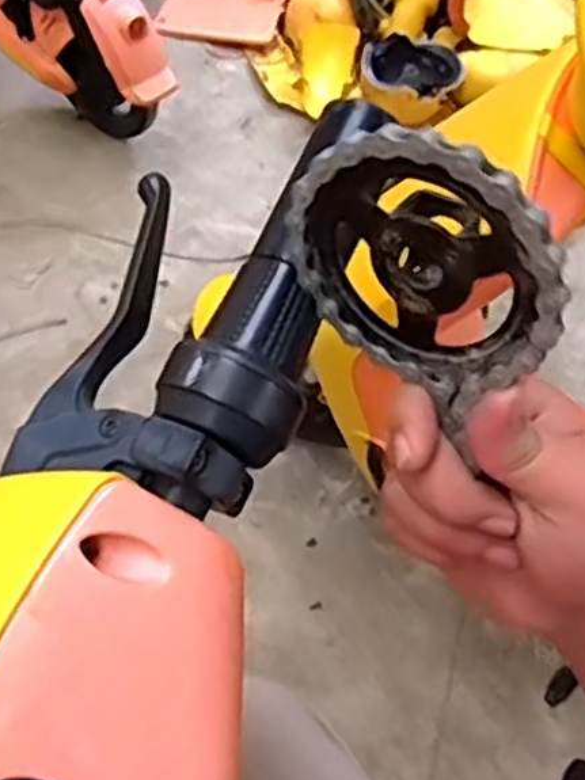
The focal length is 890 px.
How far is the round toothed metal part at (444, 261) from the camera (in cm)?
28.3
